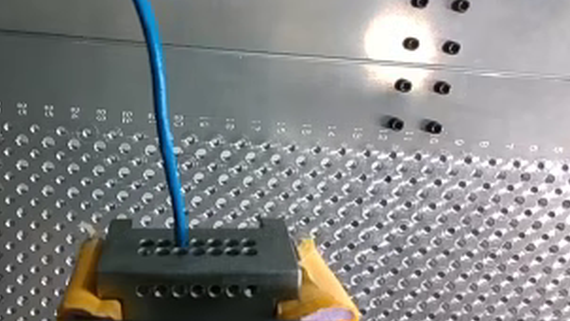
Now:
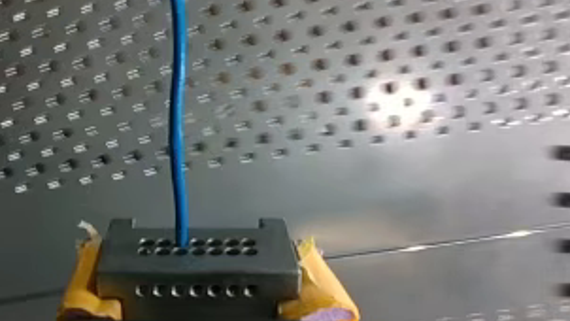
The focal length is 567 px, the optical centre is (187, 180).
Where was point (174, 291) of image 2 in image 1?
moved
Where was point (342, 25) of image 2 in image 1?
out of view
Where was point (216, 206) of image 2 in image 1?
out of view
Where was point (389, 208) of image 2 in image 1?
[259, 18]
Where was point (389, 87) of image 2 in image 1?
out of view
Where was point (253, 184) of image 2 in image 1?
out of view
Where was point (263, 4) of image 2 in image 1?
out of view
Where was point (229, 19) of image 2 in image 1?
out of view
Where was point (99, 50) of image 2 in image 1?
out of view
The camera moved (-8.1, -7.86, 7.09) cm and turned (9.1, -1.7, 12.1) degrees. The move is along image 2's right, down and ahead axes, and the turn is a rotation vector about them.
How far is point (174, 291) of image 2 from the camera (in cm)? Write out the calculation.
Match in image 1: it moved, so can't triangulate
Depth ≈ 11.7 cm
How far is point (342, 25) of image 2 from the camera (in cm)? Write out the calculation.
Match in image 1: out of view, so can't triangulate
Depth ≈ 34.0 cm
